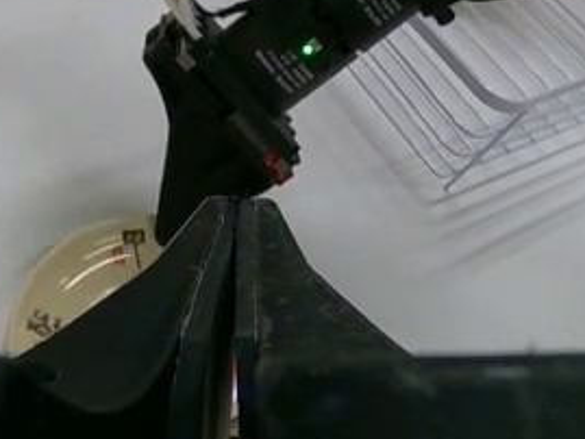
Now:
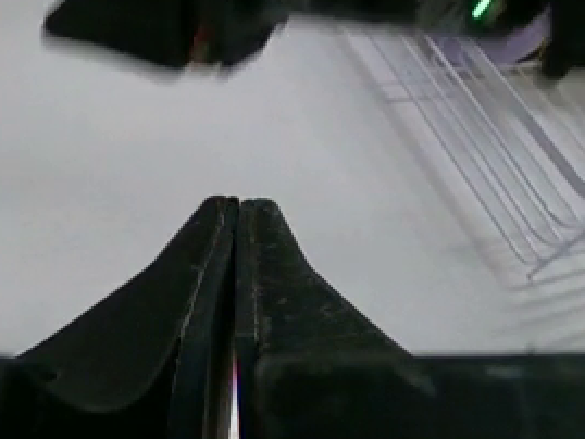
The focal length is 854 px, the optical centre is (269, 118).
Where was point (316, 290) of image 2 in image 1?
on the gripper
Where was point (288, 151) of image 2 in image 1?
hidden
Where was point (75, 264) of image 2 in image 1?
out of view
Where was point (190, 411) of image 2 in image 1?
on the gripper
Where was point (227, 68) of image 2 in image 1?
moved
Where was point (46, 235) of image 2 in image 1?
out of view
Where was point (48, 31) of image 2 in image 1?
moved
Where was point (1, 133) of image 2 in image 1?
out of view
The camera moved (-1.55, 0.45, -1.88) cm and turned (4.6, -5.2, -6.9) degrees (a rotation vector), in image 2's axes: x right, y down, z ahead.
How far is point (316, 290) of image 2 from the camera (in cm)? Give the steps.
Match in image 1: it moves with the camera, so can't triangulate
Estimated depth: about 9.8 cm
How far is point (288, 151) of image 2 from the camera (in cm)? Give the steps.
Match in image 1: hidden, so can't triangulate
Estimated depth: about 64.0 cm
